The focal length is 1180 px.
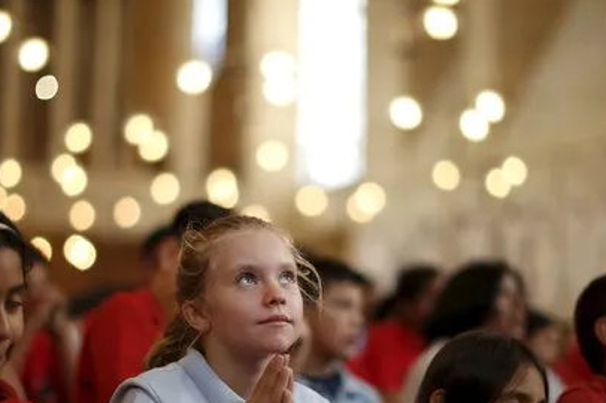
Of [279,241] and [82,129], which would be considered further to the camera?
[82,129]

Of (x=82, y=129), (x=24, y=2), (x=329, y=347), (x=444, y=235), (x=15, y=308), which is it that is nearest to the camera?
(x=15, y=308)

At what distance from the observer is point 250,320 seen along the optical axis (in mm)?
2705

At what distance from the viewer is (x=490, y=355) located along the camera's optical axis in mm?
3030

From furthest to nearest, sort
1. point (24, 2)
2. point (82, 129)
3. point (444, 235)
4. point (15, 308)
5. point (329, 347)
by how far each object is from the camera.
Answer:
point (24, 2), point (444, 235), point (82, 129), point (329, 347), point (15, 308)

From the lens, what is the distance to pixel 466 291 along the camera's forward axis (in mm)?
5545

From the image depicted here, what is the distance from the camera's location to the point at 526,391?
9.95ft

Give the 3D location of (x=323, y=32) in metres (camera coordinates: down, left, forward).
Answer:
(-2.70, -0.32, 18.83)

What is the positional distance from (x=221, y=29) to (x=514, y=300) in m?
14.5

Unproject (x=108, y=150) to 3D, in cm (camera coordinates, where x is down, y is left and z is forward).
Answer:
(-79, 299, 1806)

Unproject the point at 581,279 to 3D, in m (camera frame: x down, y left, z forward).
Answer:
(0.84, -2.98, 12.61)

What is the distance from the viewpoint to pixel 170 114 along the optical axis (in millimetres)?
18920

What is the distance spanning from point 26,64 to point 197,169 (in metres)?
8.45

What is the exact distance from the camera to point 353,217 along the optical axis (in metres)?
17.1

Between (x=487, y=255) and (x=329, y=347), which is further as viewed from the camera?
(x=487, y=255)

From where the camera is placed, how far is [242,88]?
18726 mm

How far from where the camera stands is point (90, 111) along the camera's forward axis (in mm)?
18486

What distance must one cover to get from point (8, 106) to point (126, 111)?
5.99 feet

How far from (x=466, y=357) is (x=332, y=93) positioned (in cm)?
1568

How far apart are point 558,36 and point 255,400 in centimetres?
1200

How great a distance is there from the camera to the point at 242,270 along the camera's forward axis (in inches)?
109

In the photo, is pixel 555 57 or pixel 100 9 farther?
pixel 100 9

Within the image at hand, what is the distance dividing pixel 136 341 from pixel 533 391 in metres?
1.99
